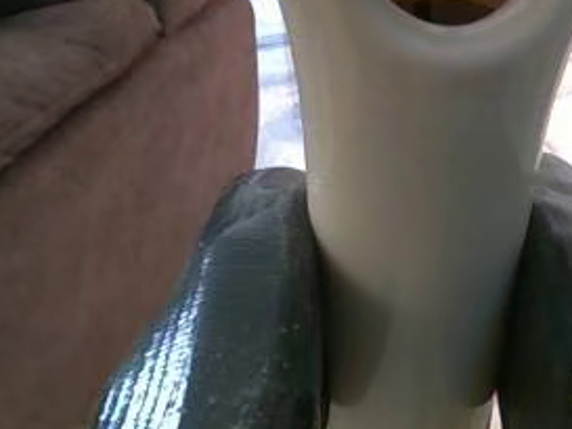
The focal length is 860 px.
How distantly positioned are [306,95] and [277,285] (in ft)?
0.053

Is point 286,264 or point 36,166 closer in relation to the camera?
point 286,264

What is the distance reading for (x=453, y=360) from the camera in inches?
3.30

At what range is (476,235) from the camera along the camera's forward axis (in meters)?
0.073

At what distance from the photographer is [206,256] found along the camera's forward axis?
81 millimetres

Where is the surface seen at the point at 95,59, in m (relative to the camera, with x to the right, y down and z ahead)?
(-0.202, -0.166, 0.918)

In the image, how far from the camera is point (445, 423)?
0.092 meters

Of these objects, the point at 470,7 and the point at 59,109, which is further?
the point at 59,109

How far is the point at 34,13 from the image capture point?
0.940 metres

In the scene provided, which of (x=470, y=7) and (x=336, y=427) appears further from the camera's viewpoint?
(x=336, y=427)

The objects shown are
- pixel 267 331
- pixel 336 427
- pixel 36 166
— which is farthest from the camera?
pixel 36 166

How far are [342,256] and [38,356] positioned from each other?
0.889 meters

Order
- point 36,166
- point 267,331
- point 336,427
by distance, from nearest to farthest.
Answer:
point 267,331 → point 336,427 → point 36,166

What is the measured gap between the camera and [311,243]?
80 millimetres

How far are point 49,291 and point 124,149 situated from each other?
0.176 meters

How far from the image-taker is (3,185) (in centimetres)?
84.1

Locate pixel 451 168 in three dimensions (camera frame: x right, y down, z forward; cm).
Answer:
(1.3, -0.4, 6.8)

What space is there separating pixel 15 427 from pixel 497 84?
0.929 meters

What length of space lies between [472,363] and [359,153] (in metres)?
0.028

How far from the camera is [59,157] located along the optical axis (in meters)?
0.889

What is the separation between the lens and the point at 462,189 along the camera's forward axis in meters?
0.070

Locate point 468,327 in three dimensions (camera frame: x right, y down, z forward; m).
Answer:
(0.017, 0.011, 0.081)
